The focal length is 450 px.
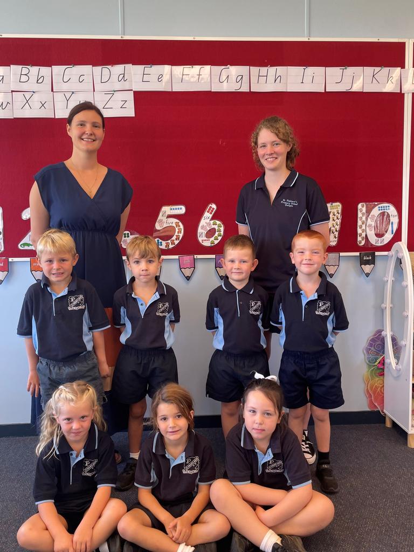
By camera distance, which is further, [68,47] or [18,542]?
[68,47]

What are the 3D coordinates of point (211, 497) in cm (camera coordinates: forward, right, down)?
(168, 2, 83)

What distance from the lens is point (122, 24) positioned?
2.46 meters

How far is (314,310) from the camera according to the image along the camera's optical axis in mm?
2018

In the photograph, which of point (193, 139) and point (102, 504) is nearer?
point (102, 504)

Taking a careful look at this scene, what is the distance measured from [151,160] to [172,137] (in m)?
0.17

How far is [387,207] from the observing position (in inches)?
104

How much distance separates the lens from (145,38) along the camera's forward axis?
245cm

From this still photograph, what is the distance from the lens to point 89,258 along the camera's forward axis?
2.09 meters

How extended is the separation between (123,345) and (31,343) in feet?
1.34

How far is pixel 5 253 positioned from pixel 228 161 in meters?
1.37

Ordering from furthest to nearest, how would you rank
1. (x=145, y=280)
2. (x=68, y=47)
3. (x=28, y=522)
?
1. (x=68, y=47)
2. (x=145, y=280)
3. (x=28, y=522)

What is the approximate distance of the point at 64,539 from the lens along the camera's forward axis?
60.8 inches

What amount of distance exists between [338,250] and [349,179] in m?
0.42

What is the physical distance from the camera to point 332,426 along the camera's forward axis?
2.73 m

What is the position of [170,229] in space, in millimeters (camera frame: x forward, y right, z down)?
(2596, -213, -269)

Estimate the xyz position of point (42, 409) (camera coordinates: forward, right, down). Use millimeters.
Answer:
(2088, -764, 622)

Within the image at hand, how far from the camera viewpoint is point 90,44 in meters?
2.45

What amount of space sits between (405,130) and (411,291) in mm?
953

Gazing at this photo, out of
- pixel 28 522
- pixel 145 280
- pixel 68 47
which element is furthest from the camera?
pixel 68 47

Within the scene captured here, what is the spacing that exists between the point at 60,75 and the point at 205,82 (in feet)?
2.60

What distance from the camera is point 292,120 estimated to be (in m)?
2.57

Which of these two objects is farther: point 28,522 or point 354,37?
point 354,37
